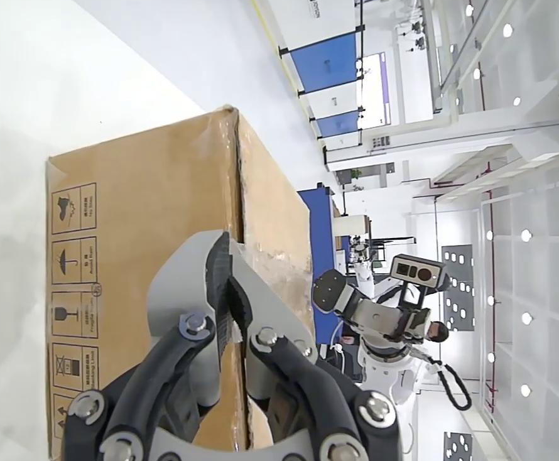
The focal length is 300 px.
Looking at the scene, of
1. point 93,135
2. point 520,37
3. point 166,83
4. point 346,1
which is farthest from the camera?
point 520,37

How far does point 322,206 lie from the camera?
121.6 centimetres

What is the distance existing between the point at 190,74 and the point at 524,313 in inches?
298.75

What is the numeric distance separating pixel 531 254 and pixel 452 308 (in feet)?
6.399

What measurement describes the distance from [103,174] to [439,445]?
7964mm

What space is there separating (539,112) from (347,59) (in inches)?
137.85

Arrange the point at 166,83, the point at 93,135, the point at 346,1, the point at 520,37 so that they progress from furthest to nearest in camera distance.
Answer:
the point at 520,37 → the point at 346,1 → the point at 166,83 → the point at 93,135

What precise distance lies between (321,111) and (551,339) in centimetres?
601.6

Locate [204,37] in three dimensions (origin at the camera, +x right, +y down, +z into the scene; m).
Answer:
(-0.513, -1.332, 2.095)

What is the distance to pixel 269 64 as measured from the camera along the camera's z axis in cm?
383.7

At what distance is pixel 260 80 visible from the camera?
341.1cm

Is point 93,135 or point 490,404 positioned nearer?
point 93,135

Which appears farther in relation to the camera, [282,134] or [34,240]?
[282,134]

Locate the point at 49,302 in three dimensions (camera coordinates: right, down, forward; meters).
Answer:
(-0.173, 0.053, 0.197)

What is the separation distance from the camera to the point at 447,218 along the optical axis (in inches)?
300.01

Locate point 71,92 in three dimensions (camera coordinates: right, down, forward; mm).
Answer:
(-182, -123, 245)

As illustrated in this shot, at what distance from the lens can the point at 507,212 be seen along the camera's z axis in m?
7.191

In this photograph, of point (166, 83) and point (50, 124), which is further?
point (166, 83)

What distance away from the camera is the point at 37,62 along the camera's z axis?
0.216m

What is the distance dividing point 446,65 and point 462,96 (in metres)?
0.792

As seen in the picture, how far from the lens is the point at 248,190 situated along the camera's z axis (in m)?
0.186

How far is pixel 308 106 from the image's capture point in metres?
6.158

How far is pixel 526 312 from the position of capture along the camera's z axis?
6.385m
